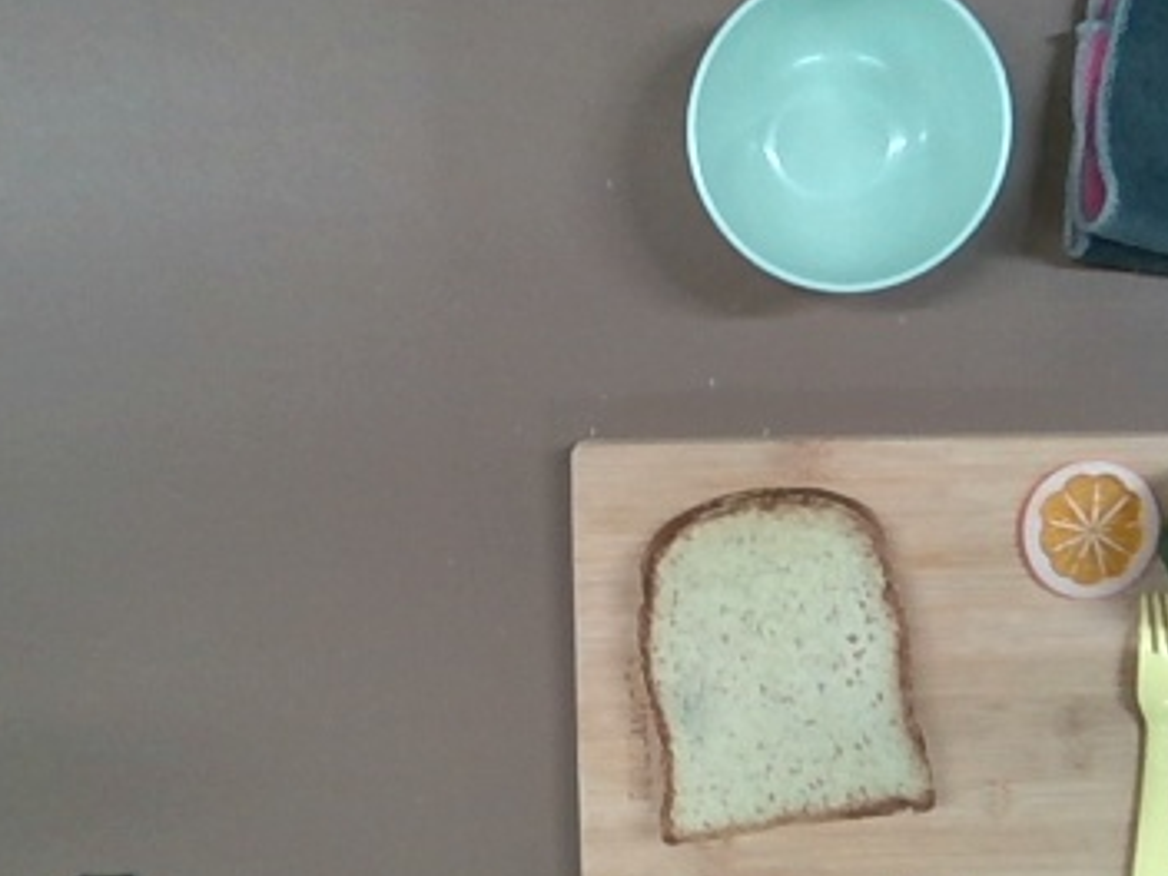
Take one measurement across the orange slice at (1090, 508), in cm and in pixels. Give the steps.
Physical size: about 5.6 cm
Edges: (1090, 462), (1090, 595)
Size in pixels = 595 - 462 = 133 px
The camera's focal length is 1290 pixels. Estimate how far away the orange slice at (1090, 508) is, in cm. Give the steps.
Distance from the camera = focal length * physical size / size in pixels = 1290 * 5.6 / 133 = 54.3 cm
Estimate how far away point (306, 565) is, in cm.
55.9
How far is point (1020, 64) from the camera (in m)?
0.521
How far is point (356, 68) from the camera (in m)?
0.529
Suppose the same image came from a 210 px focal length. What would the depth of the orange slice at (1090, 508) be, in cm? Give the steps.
Distance from the camera = focal length * physical size / size in pixels = 210 * 5.6 / 133 = 8.8 cm
